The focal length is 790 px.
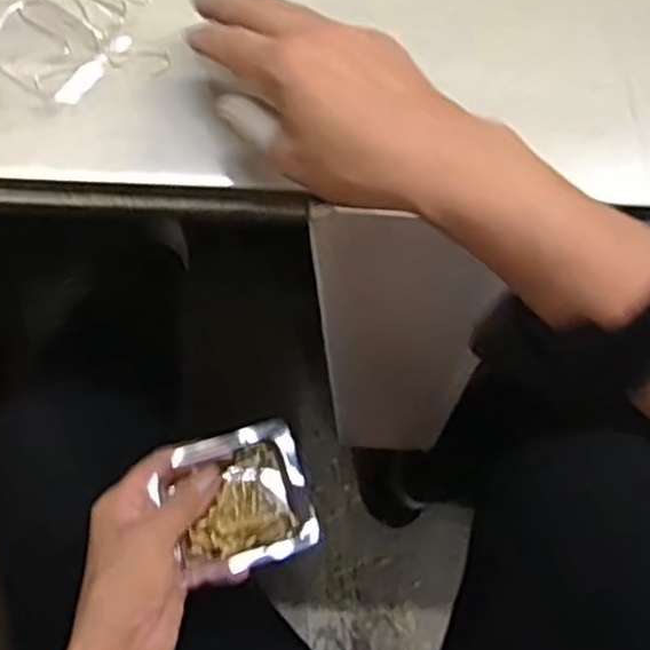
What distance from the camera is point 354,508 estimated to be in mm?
1093

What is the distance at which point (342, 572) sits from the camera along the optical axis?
42.52 inches

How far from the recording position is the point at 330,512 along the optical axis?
1.09 meters

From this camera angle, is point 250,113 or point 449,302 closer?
point 250,113

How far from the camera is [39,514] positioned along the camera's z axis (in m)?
0.61

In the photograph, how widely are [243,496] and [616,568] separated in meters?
0.33

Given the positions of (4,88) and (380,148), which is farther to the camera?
(4,88)

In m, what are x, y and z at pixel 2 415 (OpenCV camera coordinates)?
(-0.261, 0.073, 0.622)

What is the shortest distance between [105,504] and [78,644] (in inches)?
3.15

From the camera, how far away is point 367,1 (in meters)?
0.44

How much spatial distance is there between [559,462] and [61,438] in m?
0.40

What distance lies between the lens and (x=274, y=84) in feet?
1.06

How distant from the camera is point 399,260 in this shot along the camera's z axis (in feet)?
1.39

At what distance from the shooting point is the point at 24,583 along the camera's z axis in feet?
1.88

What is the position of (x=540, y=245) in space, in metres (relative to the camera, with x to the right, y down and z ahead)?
(0.080, -0.031, 0.305)

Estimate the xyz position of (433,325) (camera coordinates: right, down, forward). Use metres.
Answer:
(0.059, -0.001, 0.450)

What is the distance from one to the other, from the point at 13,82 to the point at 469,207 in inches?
10.01

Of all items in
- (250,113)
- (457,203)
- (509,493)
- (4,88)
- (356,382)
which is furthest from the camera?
(509,493)

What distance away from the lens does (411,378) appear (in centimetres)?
47.3

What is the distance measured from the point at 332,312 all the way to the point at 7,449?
0.33 metres

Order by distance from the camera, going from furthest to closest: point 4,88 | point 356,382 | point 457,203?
point 356,382, point 4,88, point 457,203

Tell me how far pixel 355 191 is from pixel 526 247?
0.07 m

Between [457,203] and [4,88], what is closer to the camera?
[457,203]
